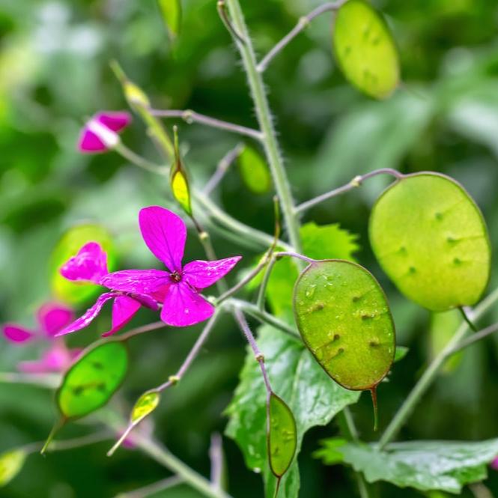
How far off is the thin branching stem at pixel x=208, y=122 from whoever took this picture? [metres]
0.320
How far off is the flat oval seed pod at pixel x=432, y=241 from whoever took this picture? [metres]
0.290
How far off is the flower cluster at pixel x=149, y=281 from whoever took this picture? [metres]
0.259
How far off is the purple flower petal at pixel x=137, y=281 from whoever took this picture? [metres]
0.256
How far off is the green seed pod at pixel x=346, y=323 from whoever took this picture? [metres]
0.258
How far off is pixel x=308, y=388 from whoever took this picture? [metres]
0.304
